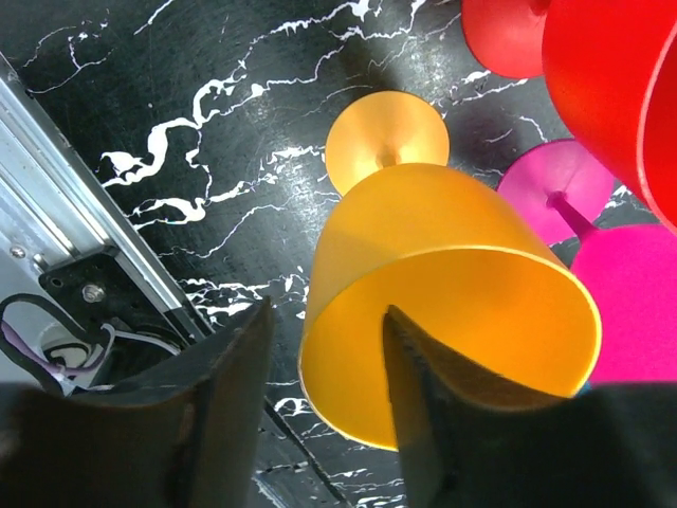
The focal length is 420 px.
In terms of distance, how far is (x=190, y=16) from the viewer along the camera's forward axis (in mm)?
210

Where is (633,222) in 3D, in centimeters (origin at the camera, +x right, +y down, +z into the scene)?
(20.3, -2.3, 27.6)

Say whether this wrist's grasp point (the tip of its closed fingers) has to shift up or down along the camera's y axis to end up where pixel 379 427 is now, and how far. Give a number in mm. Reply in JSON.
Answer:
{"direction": "down", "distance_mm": 38}

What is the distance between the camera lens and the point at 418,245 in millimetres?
94

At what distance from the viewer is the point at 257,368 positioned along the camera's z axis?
12.1 cm

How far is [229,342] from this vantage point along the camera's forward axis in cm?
10.2

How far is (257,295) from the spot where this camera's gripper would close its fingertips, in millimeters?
173

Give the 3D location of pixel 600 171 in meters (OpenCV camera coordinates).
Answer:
(0.166, -0.052, 0.253)

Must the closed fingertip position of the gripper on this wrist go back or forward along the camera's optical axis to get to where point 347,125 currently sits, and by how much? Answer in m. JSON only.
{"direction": "forward", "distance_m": 0.090}

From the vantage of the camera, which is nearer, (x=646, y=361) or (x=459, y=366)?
(x=459, y=366)

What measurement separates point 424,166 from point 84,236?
0.826 ft

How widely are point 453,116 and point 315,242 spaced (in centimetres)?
11.8

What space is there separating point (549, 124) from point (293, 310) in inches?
8.35

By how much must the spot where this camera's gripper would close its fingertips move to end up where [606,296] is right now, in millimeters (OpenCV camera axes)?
(109, -3, 10)

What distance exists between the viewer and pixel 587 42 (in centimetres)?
9.4

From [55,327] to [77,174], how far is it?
145 millimetres

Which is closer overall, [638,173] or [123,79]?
[638,173]

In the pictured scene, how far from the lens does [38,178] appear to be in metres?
0.261

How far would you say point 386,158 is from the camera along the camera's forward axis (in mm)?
249

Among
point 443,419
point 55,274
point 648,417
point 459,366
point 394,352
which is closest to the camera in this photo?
point 648,417

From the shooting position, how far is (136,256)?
0.295 meters

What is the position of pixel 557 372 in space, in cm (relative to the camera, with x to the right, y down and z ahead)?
(6.8, 3.5, 12.3)

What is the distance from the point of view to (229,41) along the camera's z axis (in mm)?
216

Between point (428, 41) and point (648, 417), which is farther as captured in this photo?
point (428, 41)

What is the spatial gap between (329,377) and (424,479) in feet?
0.196

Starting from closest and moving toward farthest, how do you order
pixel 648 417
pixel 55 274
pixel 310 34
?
pixel 648 417
pixel 310 34
pixel 55 274

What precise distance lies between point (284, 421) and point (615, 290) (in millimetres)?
326
